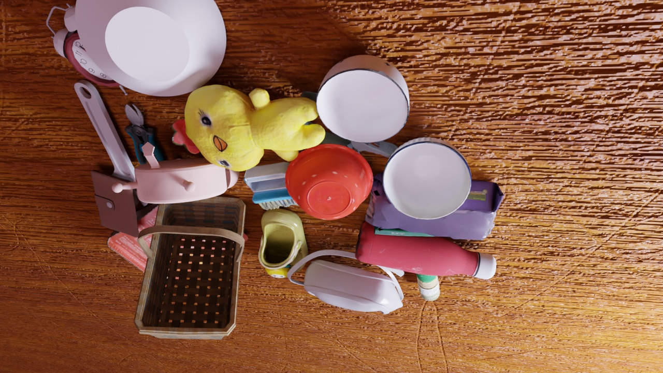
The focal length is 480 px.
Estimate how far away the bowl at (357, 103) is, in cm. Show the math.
Endpoints: (315, 100), (409, 99)
True size ≈ 11.6 cm
Apparent size = √((409 - 315)² + (100 - 99)²) = 94 px
Depth = focal length × true size / apparent size = 480 × 11.6 / 94 = 59.2 cm
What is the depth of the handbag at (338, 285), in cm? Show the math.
Endpoints: (289, 268), (403, 297)
True size ≈ 23.4 cm
Apparent size = √((403 - 289)² + (297 - 268)²) = 118 px
Depth = focal length × true size / apparent size = 480 × 23.4 / 118 = 95.2 cm
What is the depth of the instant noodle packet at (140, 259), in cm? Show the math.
Endpoints: (137, 268), (238, 198)
True size ≈ 24.1 cm
Apparent size = √((238 - 137)² + (268 - 198)²) = 123 px
Depth = focal length × true size / apparent size = 480 × 24.1 / 123 = 94.0 cm
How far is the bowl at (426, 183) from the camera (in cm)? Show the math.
Endpoints: (382, 178), (471, 178)
True size ≈ 12.4 cm
Apparent size = 471 - 382 = 89 px
Depth = focal length × true size / apparent size = 480 × 12.4 / 89 = 66.9 cm
